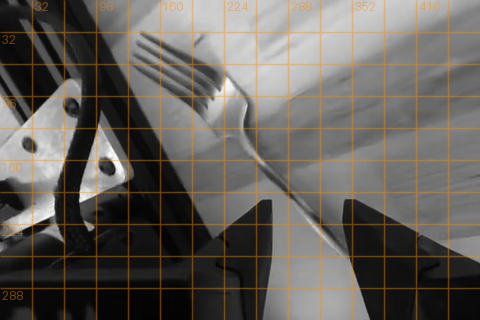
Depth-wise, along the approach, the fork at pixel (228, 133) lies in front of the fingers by 1.4in.
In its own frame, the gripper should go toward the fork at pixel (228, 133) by 1.4in to the left and 0.9in up.
